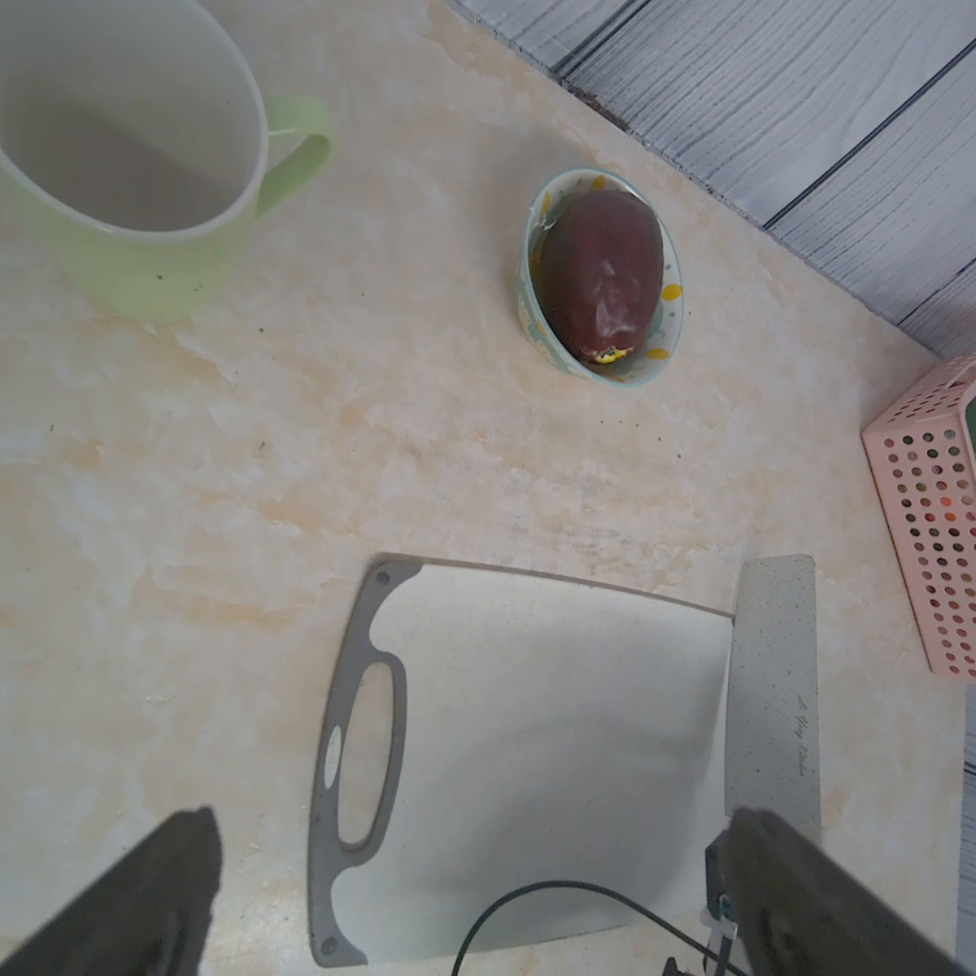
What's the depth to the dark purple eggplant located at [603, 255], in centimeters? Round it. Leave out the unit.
29
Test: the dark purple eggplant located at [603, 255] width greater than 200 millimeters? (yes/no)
no
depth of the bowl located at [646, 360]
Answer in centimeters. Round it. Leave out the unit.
34
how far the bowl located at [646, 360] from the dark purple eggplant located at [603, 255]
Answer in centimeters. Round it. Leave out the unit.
7
